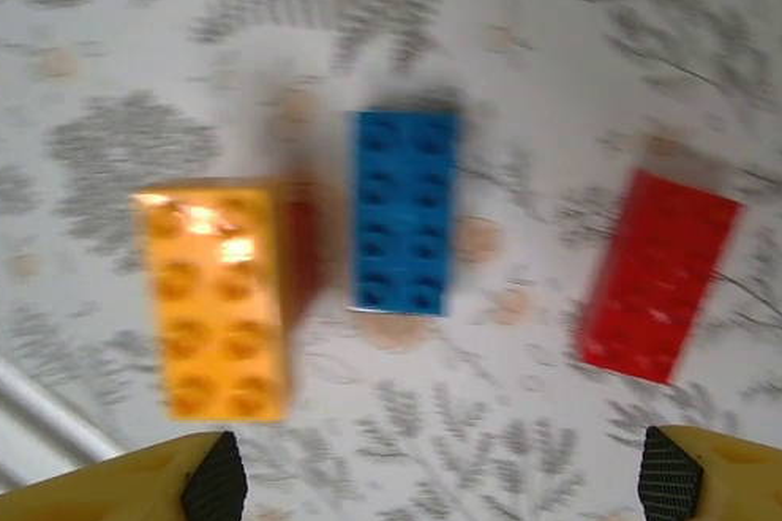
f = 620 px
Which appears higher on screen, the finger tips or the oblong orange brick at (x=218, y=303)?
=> The oblong orange brick at (x=218, y=303) is higher in the image.
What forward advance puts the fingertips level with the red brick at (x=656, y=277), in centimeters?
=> Looks like 10 centimeters.
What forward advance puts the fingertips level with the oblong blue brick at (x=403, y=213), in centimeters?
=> Looks like 10 centimeters.
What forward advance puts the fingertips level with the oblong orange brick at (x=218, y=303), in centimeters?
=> Looks like 6 centimeters.
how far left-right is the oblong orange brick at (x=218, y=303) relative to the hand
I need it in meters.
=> Maybe 0.06 meters to the left.
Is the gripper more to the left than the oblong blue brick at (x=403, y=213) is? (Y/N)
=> N
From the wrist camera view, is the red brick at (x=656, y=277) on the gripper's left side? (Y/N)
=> N
